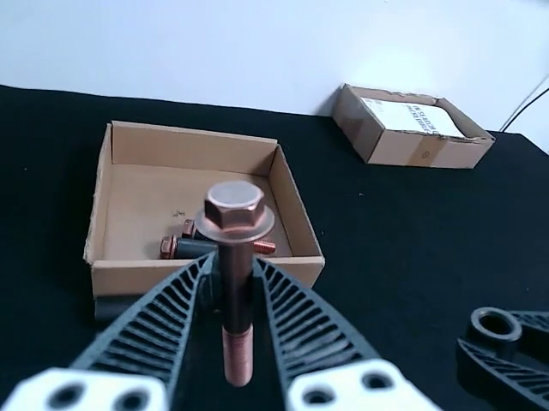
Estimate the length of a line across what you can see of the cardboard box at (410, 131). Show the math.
Actual size ≈ 25.5 cm
Edges: (335, 121), (493, 142)
Apparent size = √((493 - 335)² + (142 - 121)²) = 159 px
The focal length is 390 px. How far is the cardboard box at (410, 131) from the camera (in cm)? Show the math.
Distance from the camera = focal length × actual size / apparent size = 390 × 25.5 / 159 = 62.5 cm
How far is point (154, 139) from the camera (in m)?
0.452
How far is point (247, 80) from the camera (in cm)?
61.0
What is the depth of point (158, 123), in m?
0.552
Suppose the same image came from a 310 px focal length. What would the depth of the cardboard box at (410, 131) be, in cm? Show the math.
Distance from the camera = focal length × actual size / apparent size = 310 × 25.5 / 159 = 49.7 cm
